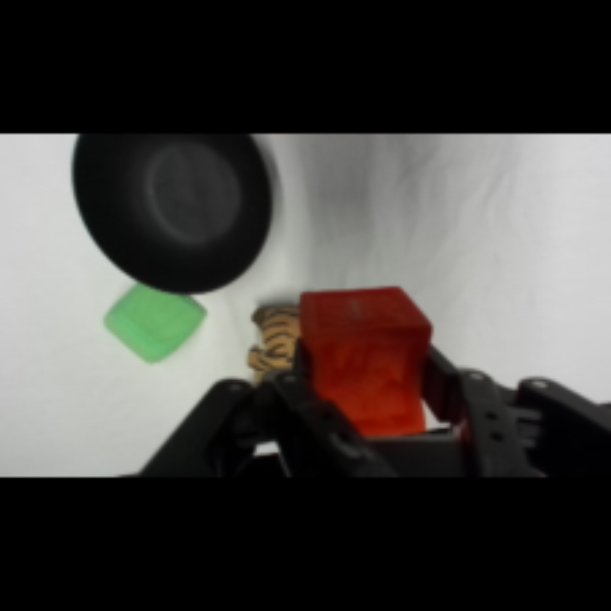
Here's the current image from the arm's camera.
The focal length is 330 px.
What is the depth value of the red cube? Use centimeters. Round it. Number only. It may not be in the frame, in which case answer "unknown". 14
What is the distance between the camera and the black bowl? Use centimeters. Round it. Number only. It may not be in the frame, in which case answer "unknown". 35
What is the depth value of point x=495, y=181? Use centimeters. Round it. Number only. 32
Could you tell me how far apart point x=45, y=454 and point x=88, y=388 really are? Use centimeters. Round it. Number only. 16
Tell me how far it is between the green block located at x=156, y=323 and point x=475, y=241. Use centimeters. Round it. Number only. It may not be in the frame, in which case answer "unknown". 35
